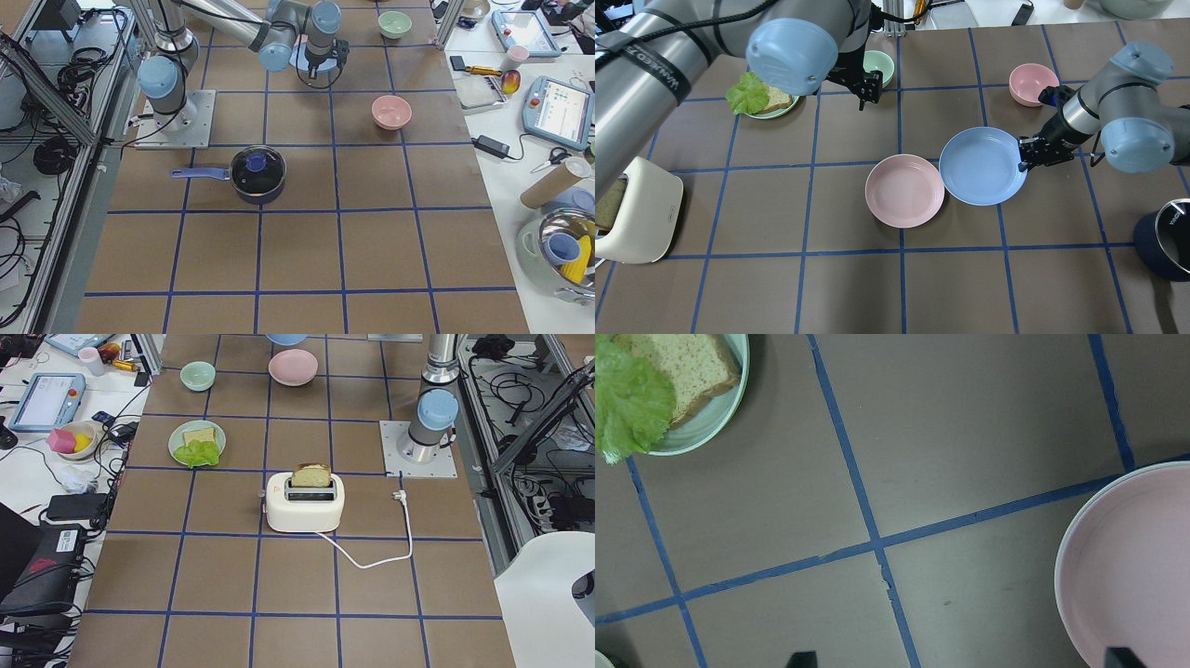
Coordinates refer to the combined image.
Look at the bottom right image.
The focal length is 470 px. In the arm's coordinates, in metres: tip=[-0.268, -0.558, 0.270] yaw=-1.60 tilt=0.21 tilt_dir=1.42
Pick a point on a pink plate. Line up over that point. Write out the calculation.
Pink plate: at (1161, 582)
Going straight down, the gripper lands at: (1000, 526)
Offset right in the picture ≈ 0.138 m
Offset up in the picture ≈ -0.047 m
Picture right, in the arm's axes = (cos(yaw), sin(yaw)) = (cos(-1.60), sin(-1.60)) = (-0.029, -1.000)
Picture up, in the arm's axes = (-sin(yaw), cos(yaw)) = (1.000, -0.029)
Move = offset right × picture right + offset up × picture up = 0.138 × (-0.029, -1.000) + (-0.047) × (1.000, -0.029) = (-0.051, -0.137) m
New position = tip + move = (-0.268, -0.558) + (-0.051, -0.137) = (-0.319, -0.695) m
Length of the move = √((-0.051)² + (-0.137)²) = 0.146 m
Lined up before moving (within 0.02 m)? 0.146 ≥ 0.02, so no
